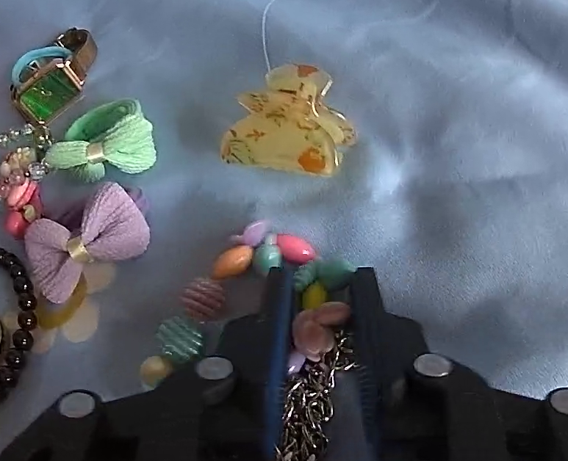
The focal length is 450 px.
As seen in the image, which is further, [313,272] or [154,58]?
[154,58]

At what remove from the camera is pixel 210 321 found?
0.428ft

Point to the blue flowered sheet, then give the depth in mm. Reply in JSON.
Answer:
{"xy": [527, 101], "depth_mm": 141}

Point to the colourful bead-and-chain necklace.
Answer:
(308, 365)

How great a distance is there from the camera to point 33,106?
0.197 metres

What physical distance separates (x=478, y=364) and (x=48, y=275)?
137mm

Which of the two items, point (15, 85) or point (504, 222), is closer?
point (504, 222)

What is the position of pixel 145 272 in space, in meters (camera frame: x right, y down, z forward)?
(-0.046, 0.015, 0.145)

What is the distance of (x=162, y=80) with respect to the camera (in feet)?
0.628

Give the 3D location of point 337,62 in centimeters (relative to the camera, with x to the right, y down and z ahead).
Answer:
(2.0, -6.4, 16.4)

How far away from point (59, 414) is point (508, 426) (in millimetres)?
79

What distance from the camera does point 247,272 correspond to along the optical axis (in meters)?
0.136

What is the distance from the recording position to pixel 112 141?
0.504 ft

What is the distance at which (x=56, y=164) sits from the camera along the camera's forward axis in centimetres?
15.8

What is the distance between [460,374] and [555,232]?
0.068m

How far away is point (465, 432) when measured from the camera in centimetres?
6.4

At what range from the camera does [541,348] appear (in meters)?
0.100

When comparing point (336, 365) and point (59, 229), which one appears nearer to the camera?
point (336, 365)

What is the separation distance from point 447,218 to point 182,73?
12.9cm
